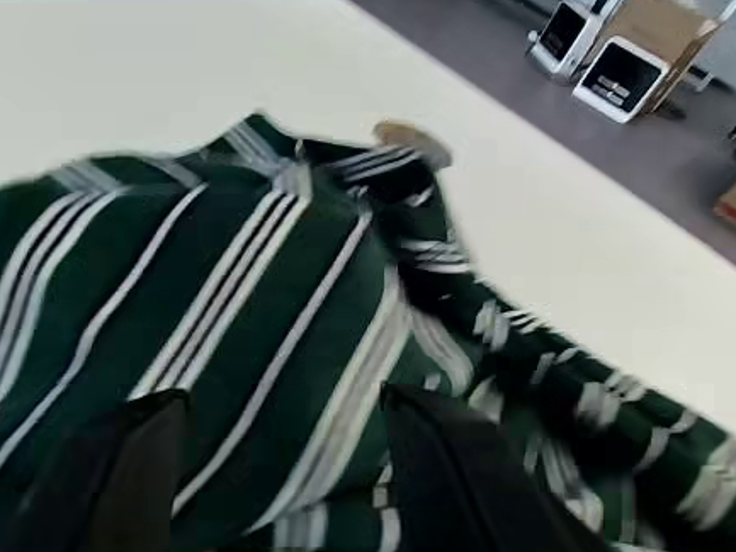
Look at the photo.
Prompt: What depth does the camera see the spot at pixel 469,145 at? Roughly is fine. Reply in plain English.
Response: Depth: 39 centimeters.

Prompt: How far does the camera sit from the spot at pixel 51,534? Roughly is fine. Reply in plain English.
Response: About 5 centimeters.

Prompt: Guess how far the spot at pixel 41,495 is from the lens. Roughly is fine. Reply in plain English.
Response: Approximately 6 centimeters.

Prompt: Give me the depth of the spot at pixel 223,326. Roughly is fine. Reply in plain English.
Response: Looks like 14 centimeters.

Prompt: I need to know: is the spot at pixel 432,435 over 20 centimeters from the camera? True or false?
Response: false

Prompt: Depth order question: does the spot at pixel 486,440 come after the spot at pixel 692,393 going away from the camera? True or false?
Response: false

